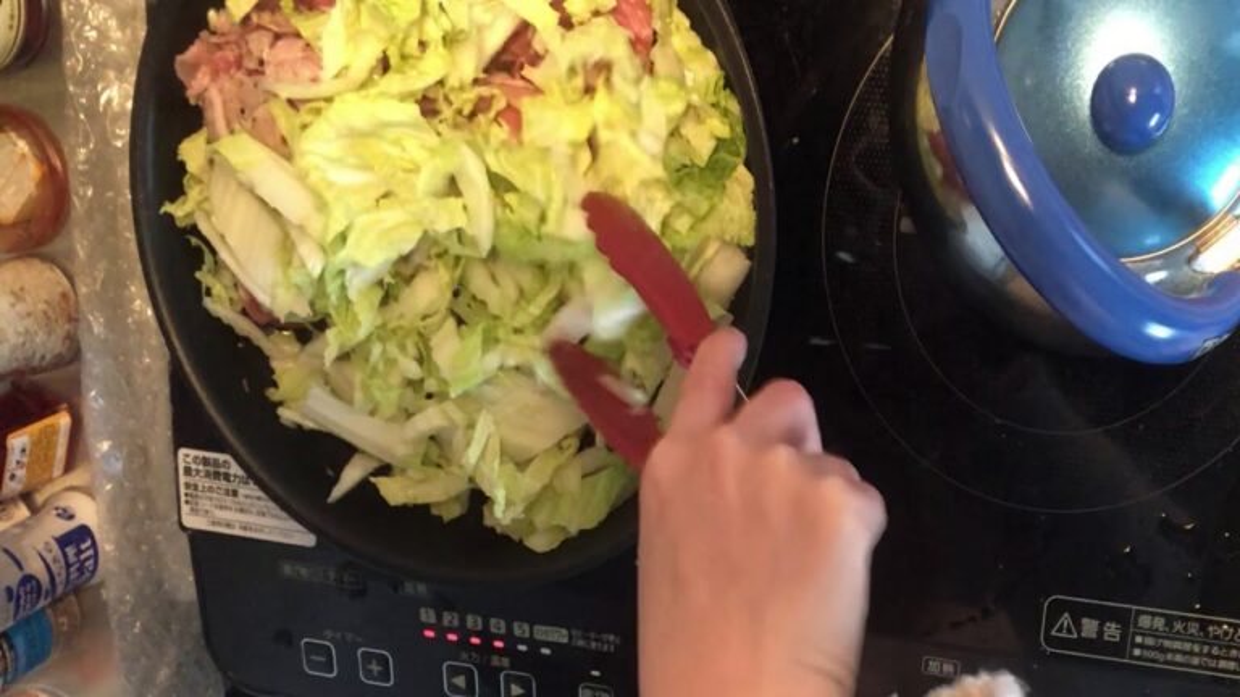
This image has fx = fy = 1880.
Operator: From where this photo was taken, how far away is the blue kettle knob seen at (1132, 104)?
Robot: approximately 65.3cm
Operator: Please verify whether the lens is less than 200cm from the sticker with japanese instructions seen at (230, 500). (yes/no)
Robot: yes
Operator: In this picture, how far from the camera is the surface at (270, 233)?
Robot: approximately 74.4cm
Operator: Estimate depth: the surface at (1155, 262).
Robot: approximately 67.7cm
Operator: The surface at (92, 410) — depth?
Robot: approximately 87.2cm
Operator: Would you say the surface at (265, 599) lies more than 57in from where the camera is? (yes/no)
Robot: no
